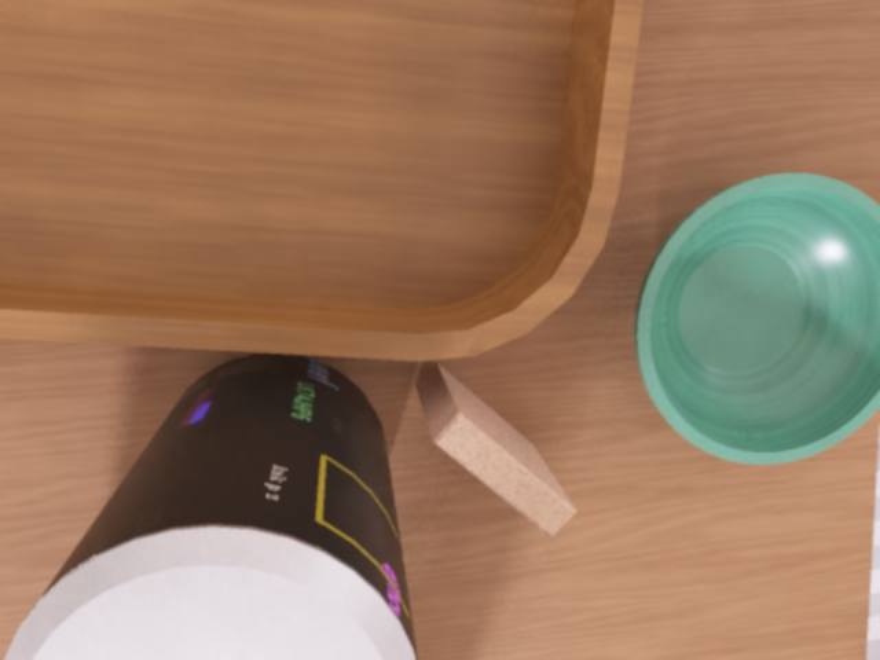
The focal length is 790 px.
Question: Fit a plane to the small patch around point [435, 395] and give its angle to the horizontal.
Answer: 90°.

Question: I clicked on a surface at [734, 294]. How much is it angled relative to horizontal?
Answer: 0°.

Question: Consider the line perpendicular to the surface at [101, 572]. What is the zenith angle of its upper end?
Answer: 45°.

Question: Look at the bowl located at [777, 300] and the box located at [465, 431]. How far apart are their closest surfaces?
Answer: 3.5 cm.

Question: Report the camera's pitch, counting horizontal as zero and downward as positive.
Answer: 76°.

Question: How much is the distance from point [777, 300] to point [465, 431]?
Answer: 11.7 cm.

